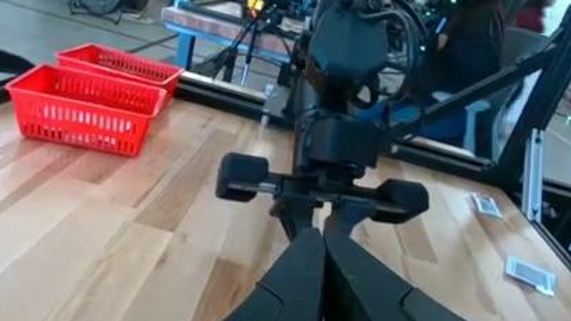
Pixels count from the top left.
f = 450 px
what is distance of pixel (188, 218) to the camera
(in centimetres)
Around 44.1 cm.

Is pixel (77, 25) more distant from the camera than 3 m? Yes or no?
Yes.

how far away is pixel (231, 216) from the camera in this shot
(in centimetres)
Around 46.5 cm.

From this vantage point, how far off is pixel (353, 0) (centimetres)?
Around 36.2 cm.

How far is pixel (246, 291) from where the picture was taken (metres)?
Around 0.364 m.

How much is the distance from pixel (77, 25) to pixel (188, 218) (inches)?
Around 158.8 in.

